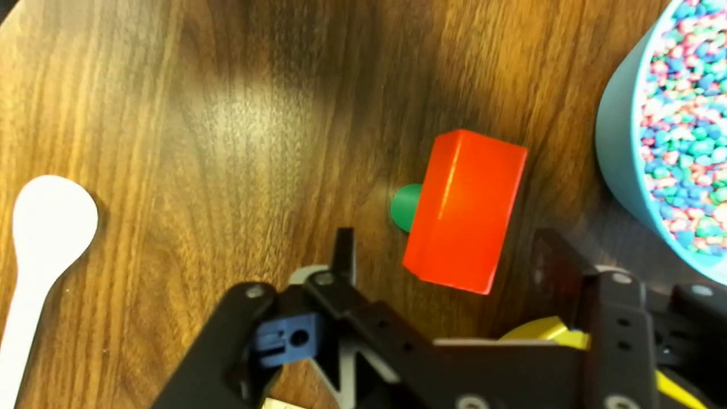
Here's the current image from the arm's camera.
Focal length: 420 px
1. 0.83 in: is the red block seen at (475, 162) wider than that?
Yes.
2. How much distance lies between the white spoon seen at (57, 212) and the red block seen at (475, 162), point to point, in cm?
20.4
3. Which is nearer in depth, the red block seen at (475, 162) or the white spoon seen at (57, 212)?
red block
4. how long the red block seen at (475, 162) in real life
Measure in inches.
2.4
